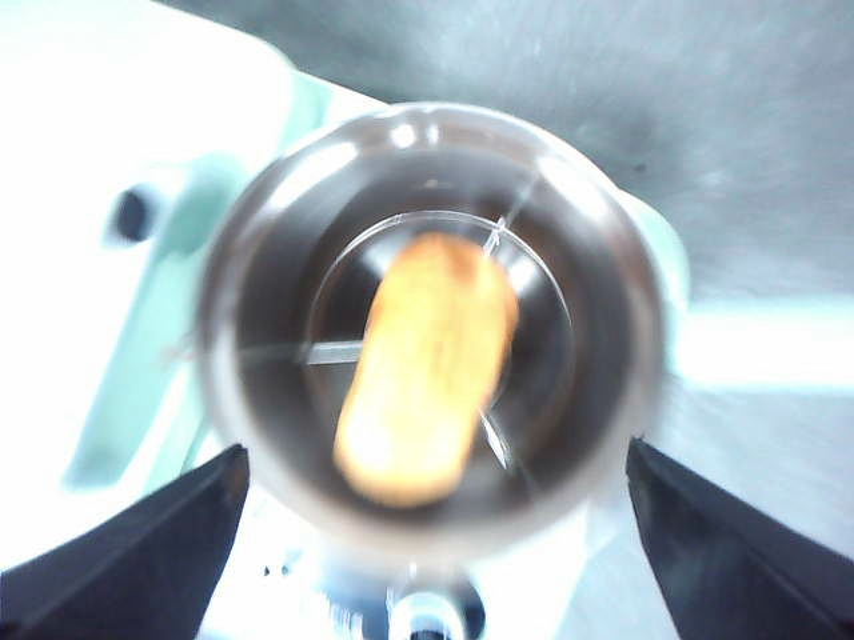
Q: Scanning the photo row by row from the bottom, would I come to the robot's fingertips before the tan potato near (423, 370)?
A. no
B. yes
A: B. yes
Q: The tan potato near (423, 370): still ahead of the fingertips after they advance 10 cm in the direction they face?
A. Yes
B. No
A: B. No
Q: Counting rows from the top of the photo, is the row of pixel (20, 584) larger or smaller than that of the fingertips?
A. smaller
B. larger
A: B. larger
